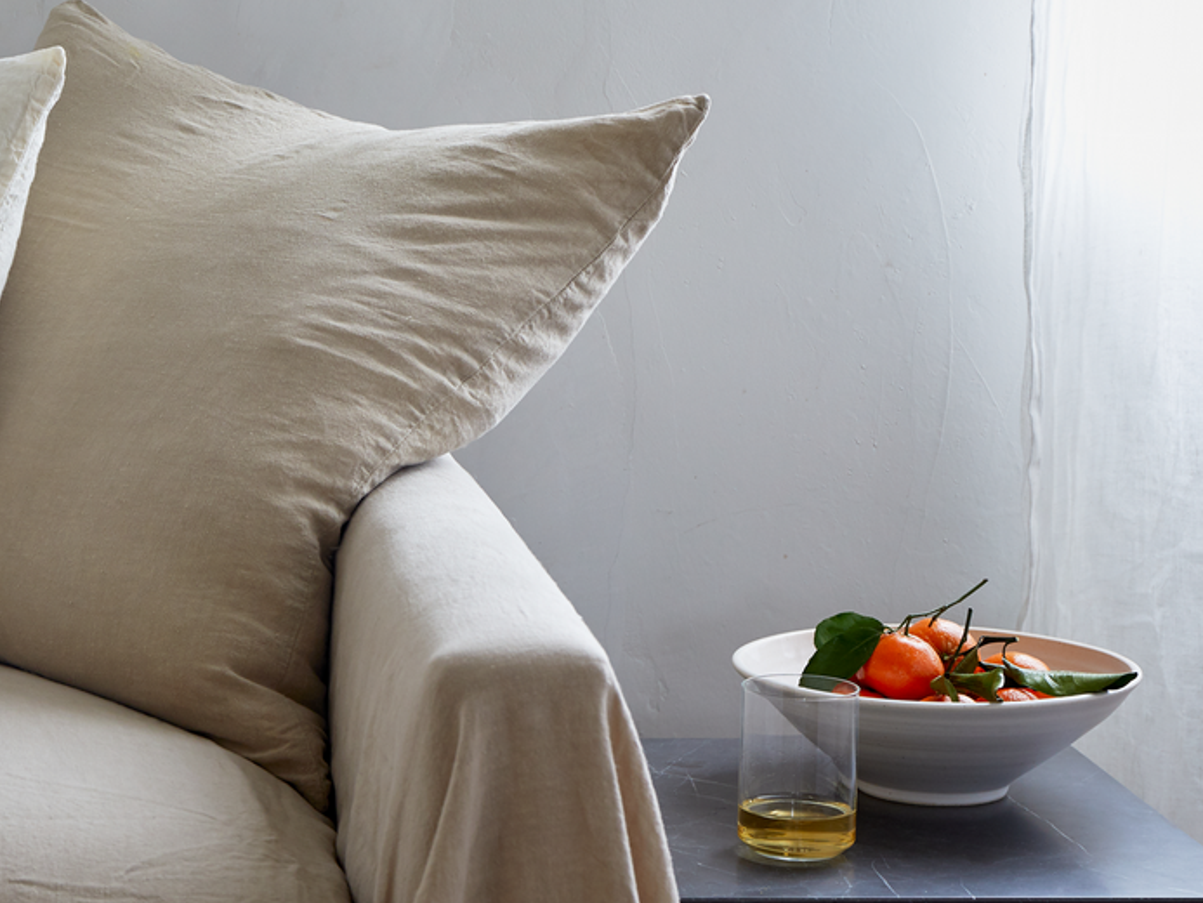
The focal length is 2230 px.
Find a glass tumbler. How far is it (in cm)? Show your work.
Location: (797, 768)
Opposite edges: (795, 862), (801, 674)
Span in the image = sqrt((801 - 795)^2 + (862 - 674)^2) = 188 px
True span ≈ 10.6 cm
Distance from the camera = focal length * true span / span in the image = 2230 * 10.6 / 188 = 125.7 cm
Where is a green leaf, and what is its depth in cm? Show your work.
Location: (1064, 679)
Opposite edges: (1005, 674), (1132, 681)
Span in the image = sqrt((1132 - 1005)^2 + (681 - 674)^2) = 127 px
True span ≈ 7.4 cm
Distance from the camera = focal length * true span / span in the image = 2230 * 7.4 / 127 = 129.9 cm
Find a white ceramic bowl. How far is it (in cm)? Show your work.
Location: (959, 730)
Opposite edges: (733, 664), (1104, 719)
Span in the image = sqrt((1104 - 733)^2 + (719 - 664)^2) = 375 px
True span ≈ 21.8 cm
Distance from the camera = focal length * true span / span in the image = 2230 * 21.8 / 375 = 129.6 cm
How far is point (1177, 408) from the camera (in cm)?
146.8
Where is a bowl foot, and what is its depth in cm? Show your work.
Location: (933, 796)
Opposite edges: (858, 789), (1007, 796)
Span in the image = sqrt((1007 - 858)^2 + (796 - 789)^2) = 149 px
True span ≈ 8.9 cm
Distance from the camera = focal length * true span / span in the image = 2230 * 8.9 / 149 = 133.2 cm
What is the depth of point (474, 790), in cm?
97.7
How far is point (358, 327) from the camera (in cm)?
125.0
